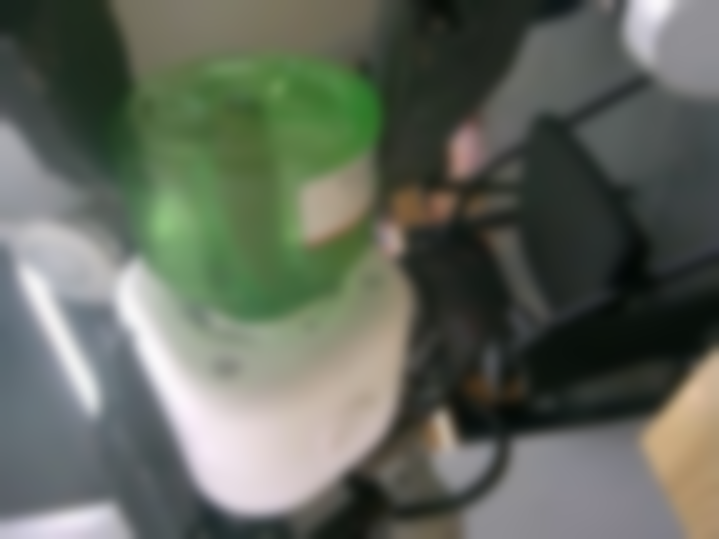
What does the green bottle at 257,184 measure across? My estimate is 3.9 cm.
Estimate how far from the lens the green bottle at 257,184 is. Around 6.8 cm.
